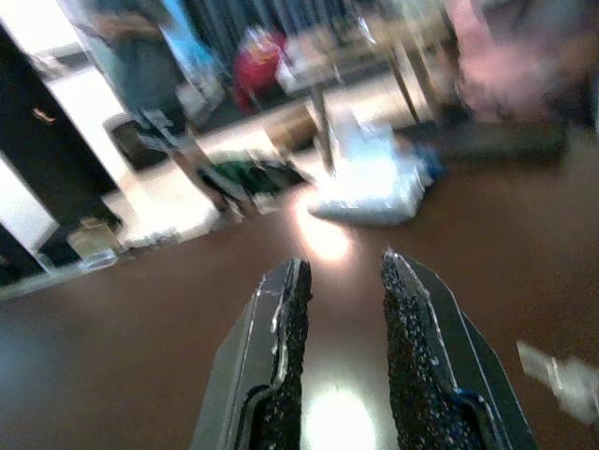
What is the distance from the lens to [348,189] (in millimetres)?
549

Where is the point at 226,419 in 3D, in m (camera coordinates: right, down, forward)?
(-0.013, 0.032, 0.062)

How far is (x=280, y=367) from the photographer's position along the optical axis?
71mm

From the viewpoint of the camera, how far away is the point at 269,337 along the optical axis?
7.6cm

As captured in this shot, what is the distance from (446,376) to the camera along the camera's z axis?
2.63 inches

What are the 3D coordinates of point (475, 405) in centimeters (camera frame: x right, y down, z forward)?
(2.9, 3.0, 6.2)

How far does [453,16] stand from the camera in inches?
38.72

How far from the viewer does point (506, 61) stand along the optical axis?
895 millimetres

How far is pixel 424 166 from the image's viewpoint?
1.734 ft

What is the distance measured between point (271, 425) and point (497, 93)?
1.046 m

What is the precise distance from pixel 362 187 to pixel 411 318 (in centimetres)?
46.2

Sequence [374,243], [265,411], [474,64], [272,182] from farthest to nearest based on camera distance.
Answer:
[474,64] → [272,182] → [374,243] → [265,411]

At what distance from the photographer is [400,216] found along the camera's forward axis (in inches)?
19.62

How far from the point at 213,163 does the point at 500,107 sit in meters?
0.710

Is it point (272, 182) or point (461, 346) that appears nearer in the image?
point (461, 346)

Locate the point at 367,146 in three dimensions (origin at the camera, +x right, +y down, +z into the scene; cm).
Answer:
(9.8, -11.4, 57.0)

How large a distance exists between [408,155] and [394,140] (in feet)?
0.101

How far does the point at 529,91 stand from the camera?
88.6 cm

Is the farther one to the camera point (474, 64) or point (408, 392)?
point (474, 64)

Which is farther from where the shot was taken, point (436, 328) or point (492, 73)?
point (492, 73)

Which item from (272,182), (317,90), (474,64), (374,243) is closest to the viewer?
(374,243)

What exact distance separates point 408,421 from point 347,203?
457 mm
